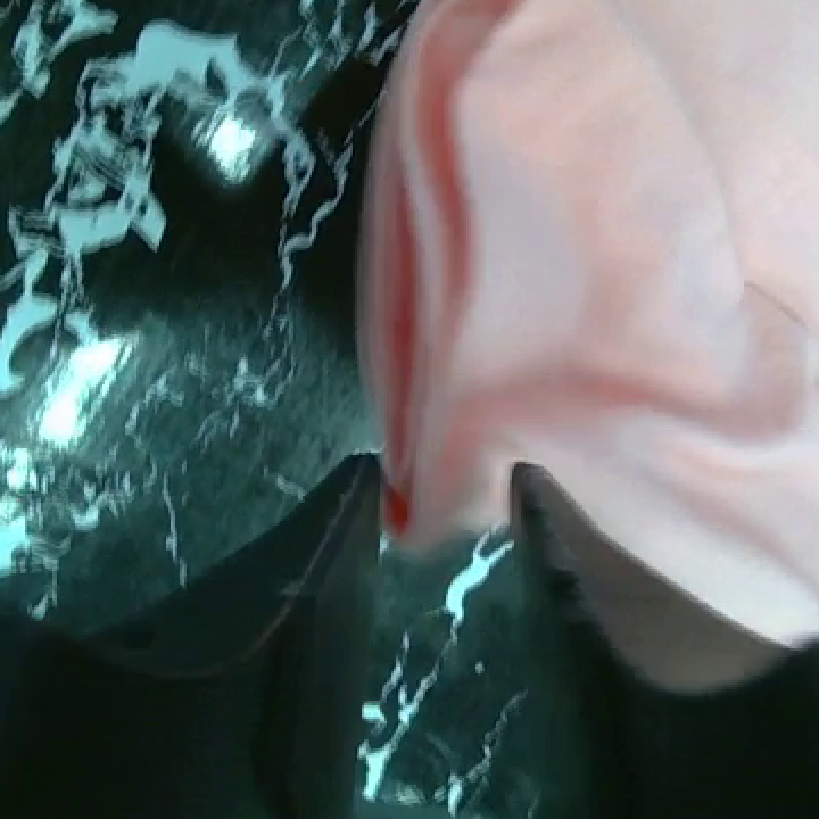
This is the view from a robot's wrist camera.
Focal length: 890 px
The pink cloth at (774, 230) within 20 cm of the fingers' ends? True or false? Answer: true
